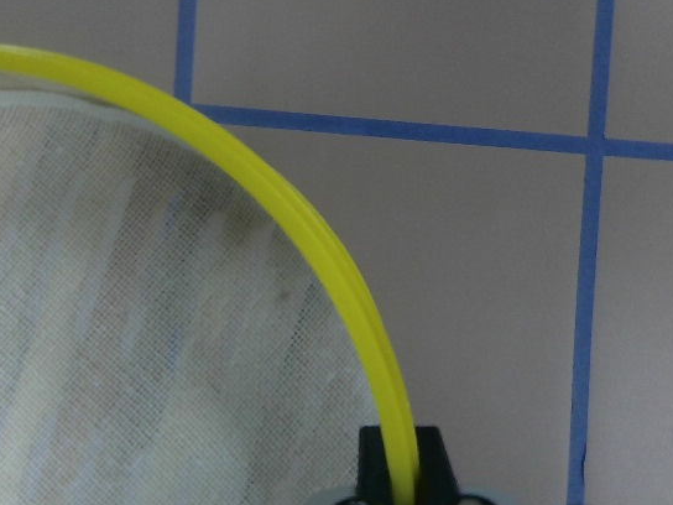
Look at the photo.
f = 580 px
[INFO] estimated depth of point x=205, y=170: 17.8 cm
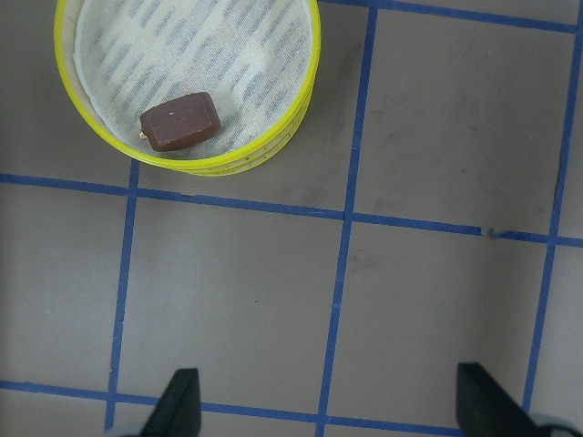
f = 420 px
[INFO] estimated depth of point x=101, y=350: 48.5 cm
